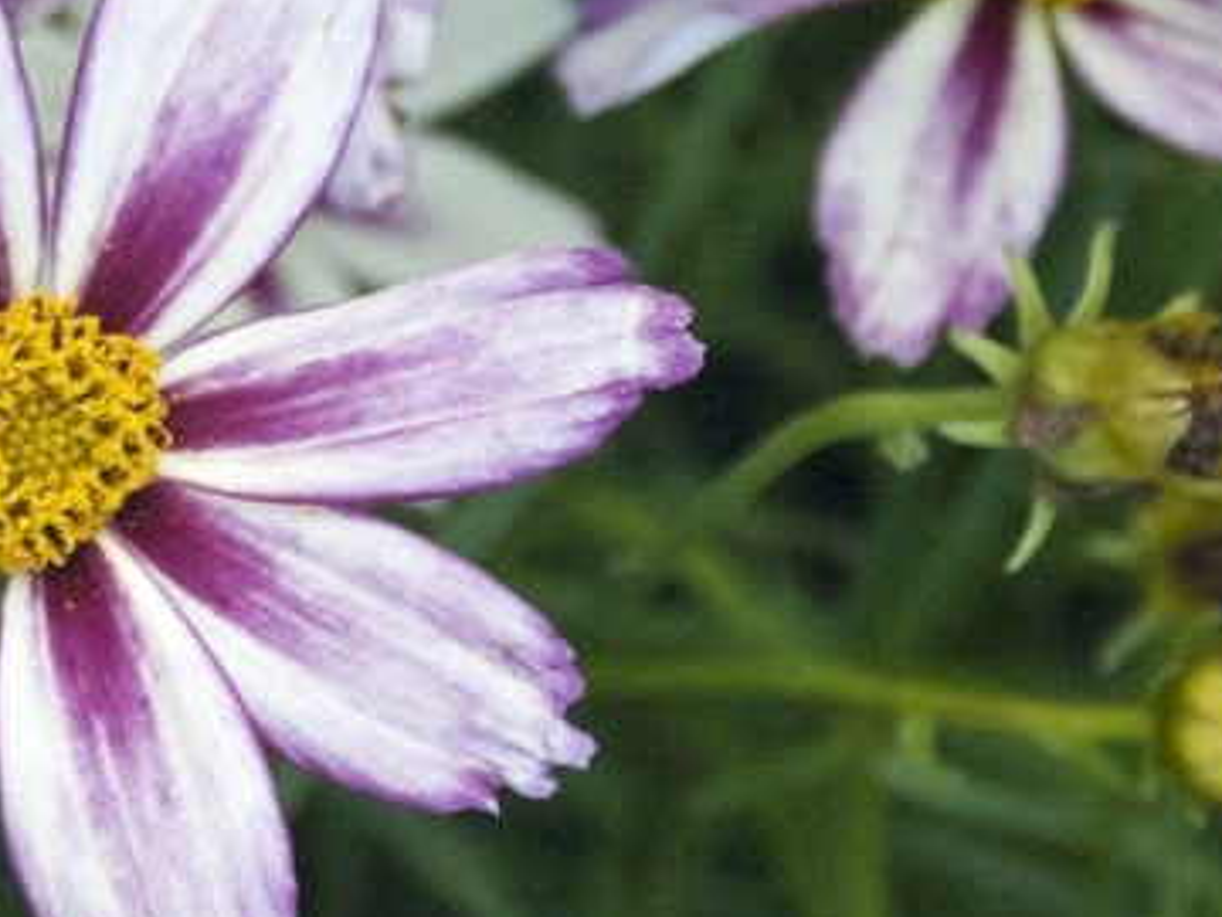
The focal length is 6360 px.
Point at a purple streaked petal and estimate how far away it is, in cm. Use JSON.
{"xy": [422, 385], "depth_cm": 25.8}
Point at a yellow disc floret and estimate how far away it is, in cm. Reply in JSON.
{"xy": [32, 429], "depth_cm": 26.0}
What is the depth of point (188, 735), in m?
0.26
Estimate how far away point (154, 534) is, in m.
0.26
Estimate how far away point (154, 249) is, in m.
0.26
